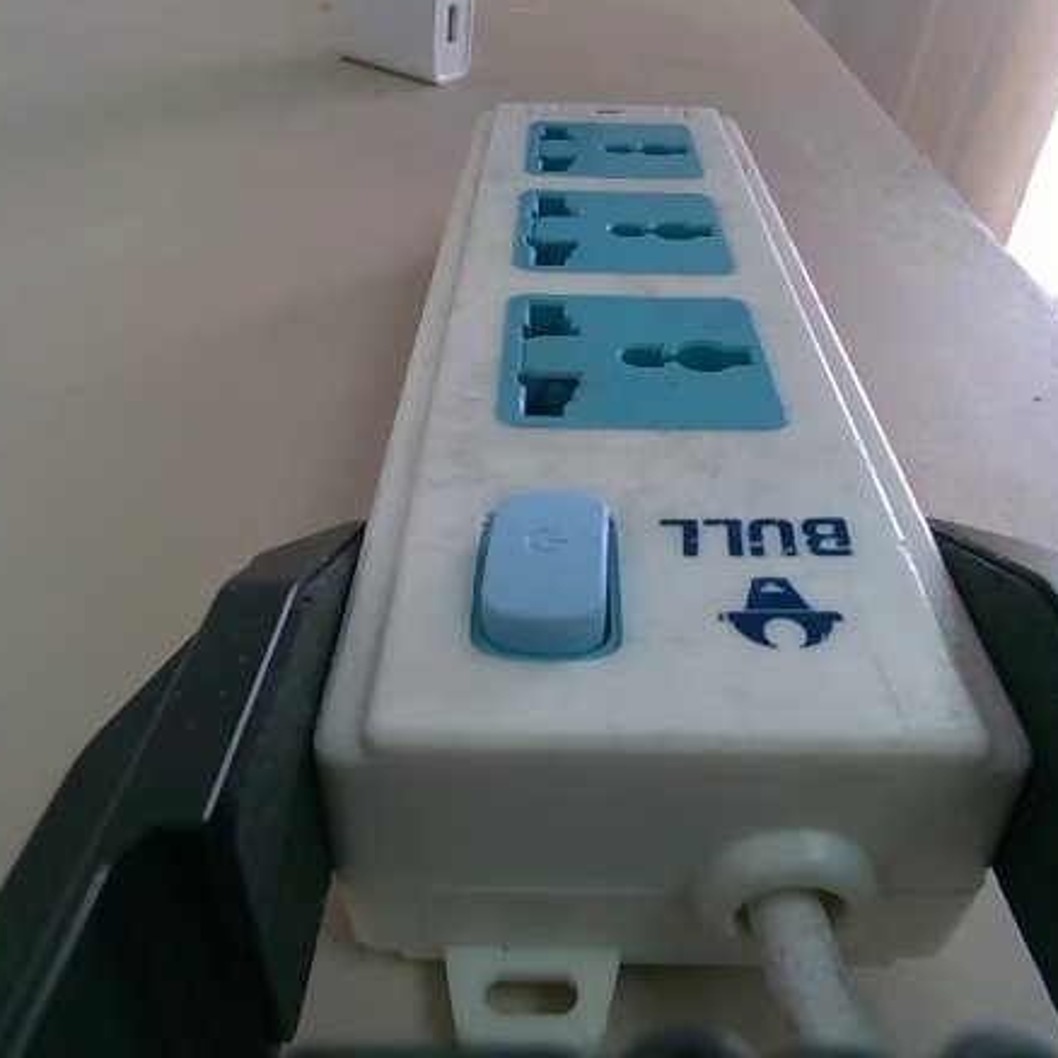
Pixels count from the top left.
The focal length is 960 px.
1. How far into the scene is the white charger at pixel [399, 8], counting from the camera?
approximately 30.0 cm
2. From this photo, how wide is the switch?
approximately 1.1 cm
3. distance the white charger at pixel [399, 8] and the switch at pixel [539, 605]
approximately 27.8 cm
